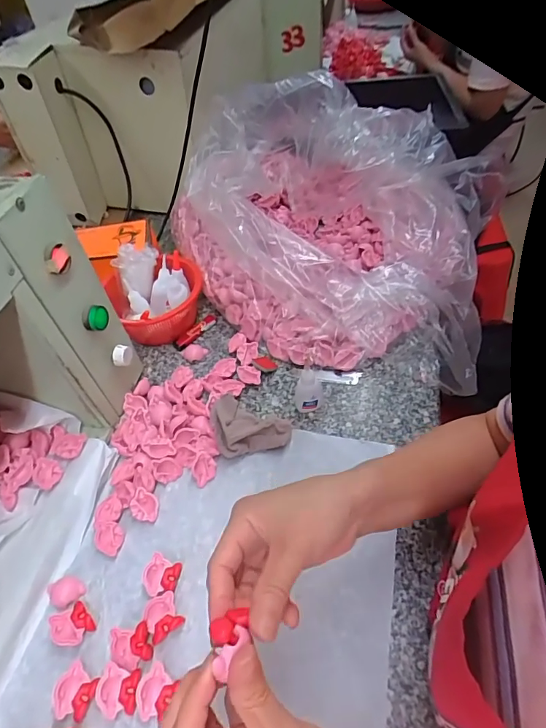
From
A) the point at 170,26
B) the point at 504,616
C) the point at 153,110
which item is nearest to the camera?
the point at 504,616

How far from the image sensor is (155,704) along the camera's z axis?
362 millimetres

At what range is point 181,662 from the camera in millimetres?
392

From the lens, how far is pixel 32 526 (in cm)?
46.0

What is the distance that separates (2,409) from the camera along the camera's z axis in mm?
525

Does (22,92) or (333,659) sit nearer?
(333,659)

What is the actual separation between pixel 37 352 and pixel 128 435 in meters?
0.146

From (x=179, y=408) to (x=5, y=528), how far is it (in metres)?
0.224

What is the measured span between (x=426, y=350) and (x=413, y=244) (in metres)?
0.169

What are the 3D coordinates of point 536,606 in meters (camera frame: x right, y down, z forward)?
(0.138, 0.127, 0.229)

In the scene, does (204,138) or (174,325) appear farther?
(204,138)

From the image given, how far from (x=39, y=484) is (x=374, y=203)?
62.7 centimetres

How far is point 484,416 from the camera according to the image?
426 millimetres

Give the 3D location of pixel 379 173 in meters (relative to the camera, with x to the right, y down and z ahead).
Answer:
(0.164, -0.295, 0.673)

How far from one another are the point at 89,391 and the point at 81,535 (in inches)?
6.10

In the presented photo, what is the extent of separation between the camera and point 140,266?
2.045 feet

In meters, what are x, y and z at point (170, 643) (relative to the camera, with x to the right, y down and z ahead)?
(-0.094, 0.256, 0.400)

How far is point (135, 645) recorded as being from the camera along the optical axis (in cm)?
38.8

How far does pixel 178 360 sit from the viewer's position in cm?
63.1

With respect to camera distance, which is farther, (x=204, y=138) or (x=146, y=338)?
(x=204, y=138)

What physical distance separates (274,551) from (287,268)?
410 mm

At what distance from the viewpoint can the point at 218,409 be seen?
50.9cm

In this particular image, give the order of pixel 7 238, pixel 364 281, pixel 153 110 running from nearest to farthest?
1. pixel 7 238
2. pixel 364 281
3. pixel 153 110
